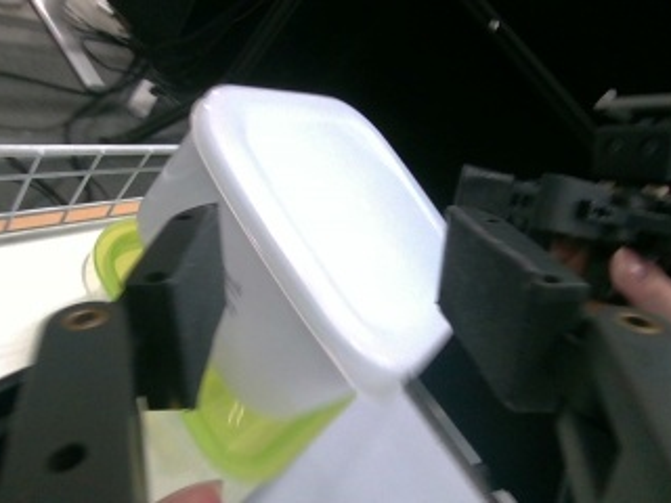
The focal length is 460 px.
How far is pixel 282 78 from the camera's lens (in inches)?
58.28

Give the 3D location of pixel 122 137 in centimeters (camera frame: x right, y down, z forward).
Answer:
(-71.2, -38.2, 146.9)

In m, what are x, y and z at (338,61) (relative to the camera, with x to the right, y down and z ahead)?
(0.007, -0.579, 1.391)

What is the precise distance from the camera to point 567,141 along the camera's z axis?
44.75 inches

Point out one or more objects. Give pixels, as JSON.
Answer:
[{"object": "tub", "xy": [321, 275]}]

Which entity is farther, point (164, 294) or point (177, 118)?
point (177, 118)

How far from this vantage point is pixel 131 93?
5.359 feet

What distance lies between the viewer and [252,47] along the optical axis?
1.464 meters

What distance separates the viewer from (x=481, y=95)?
1.209 meters

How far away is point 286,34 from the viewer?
1.447 metres

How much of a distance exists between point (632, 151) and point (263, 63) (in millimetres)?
1404

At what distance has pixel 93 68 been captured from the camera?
5.131ft

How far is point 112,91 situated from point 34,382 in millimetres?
1789

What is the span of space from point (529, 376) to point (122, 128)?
165.9cm

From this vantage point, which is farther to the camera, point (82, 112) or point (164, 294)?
point (82, 112)

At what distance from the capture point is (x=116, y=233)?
174 mm

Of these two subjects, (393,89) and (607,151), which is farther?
(393,89)

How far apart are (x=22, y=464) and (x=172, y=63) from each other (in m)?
1.873
